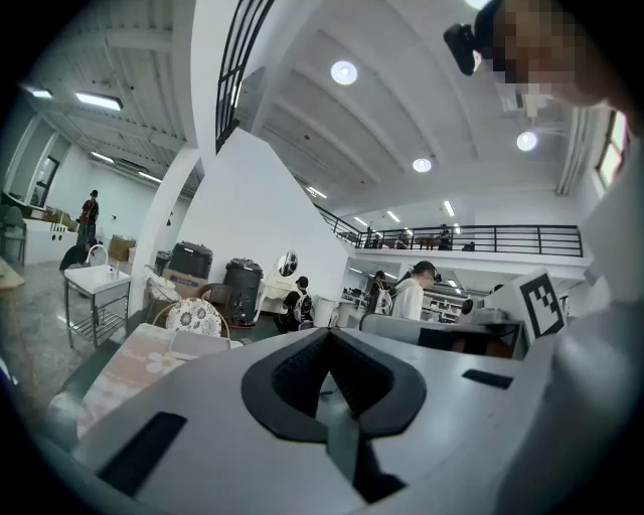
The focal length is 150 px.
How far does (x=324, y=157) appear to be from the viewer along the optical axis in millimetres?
5743

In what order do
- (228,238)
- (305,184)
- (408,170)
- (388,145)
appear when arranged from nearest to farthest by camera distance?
1. (228,238)
2. (388,145)
3. (408,170)
4. (305,184)

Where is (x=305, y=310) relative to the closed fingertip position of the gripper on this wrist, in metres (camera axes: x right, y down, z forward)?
(-0.301, 0.778, 2.132)

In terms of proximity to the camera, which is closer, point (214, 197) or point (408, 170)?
point (214, 197)

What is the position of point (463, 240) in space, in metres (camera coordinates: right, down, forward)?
(5.176, -0.571, 4.500)

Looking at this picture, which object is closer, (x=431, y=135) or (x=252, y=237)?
(x=252, y=237)

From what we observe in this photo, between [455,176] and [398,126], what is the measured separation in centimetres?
259.8

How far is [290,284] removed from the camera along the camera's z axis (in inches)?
127.89

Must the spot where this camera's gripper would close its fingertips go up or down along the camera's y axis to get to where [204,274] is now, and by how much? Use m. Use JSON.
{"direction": "down", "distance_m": 0.204}

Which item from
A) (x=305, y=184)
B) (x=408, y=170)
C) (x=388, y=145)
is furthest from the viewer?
(x=305, y=184)

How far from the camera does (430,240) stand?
15.436ft

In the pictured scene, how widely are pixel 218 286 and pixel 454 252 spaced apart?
17.162ft

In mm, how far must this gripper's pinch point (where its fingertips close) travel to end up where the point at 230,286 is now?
2374

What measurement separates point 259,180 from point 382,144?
4343mm

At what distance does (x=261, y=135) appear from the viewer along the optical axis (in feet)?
16.413

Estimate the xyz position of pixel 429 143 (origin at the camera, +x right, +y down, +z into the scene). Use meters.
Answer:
(3.239, -3.506, 3.506)

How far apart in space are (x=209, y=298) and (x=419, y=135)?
6484mm

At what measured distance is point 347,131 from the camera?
4311mm

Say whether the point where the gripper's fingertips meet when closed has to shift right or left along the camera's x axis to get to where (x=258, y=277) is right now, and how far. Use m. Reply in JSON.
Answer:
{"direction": "left", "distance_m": 1.038}

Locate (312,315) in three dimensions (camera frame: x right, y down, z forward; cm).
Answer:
(-19.3, 94.5, 232.5)

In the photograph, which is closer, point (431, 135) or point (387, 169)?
point (431, 135)

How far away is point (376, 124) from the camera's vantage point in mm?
3745

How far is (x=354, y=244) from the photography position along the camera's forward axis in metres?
6.996

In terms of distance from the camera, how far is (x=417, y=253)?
4327 millimetres

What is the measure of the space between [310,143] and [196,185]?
4.338 metres

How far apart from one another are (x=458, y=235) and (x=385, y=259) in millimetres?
2998

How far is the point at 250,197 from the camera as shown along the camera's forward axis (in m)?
2.693
